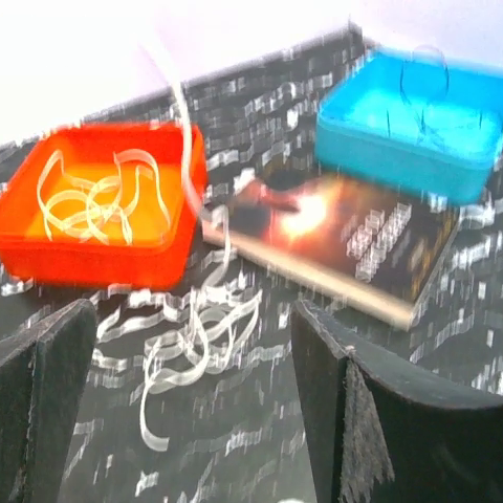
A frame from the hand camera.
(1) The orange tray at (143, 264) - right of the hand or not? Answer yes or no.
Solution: No.
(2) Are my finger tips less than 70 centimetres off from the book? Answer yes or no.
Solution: Yes.
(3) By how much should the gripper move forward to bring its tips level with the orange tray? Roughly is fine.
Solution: 17 centimetres.
